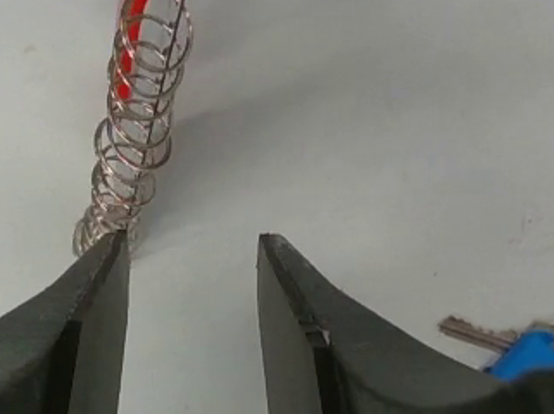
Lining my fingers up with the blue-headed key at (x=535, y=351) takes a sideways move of 0.126 m to the right.
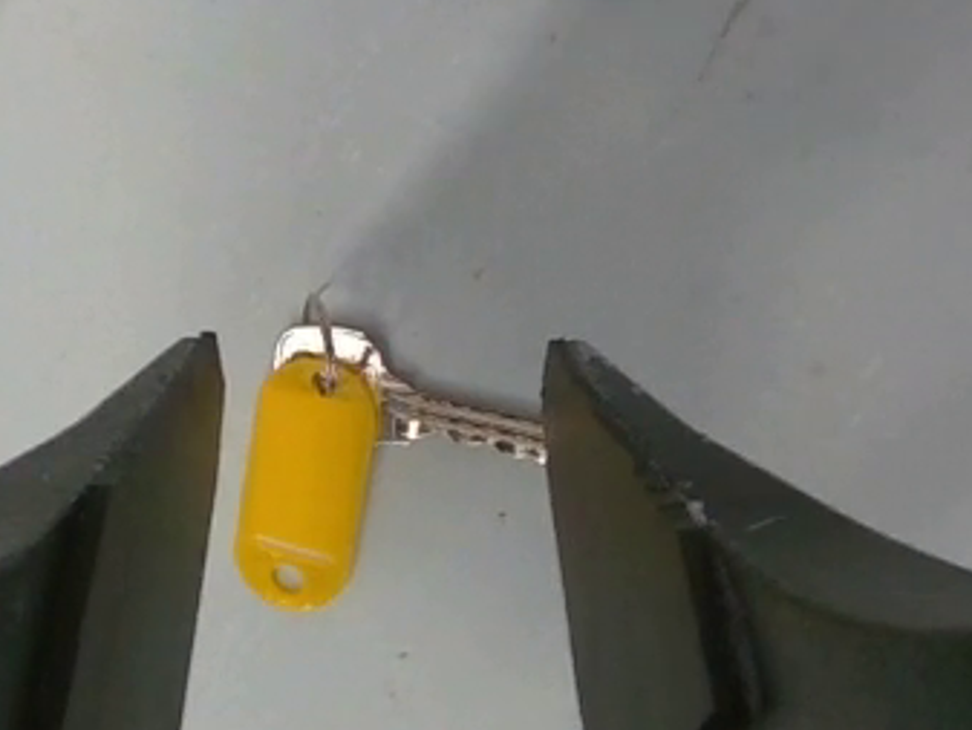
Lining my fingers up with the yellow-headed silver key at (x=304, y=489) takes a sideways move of 0.014 m to the left.
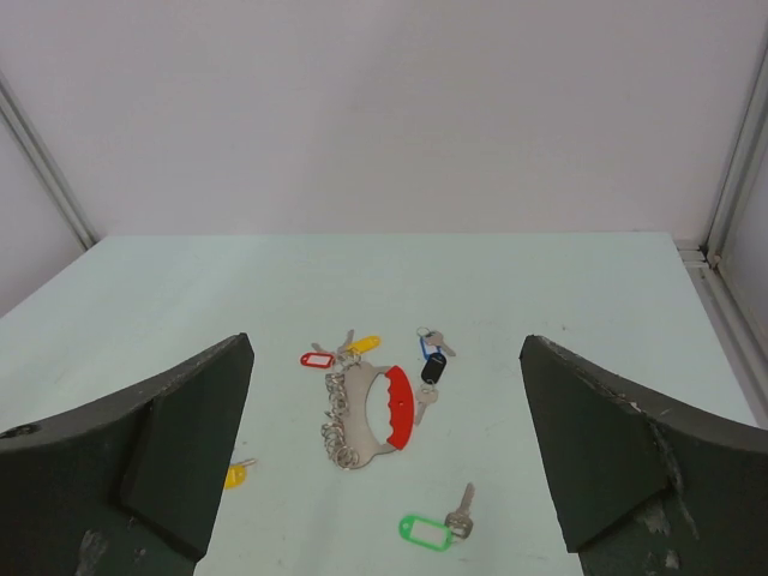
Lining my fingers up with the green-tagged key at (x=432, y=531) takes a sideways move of 0.040 m to the right.
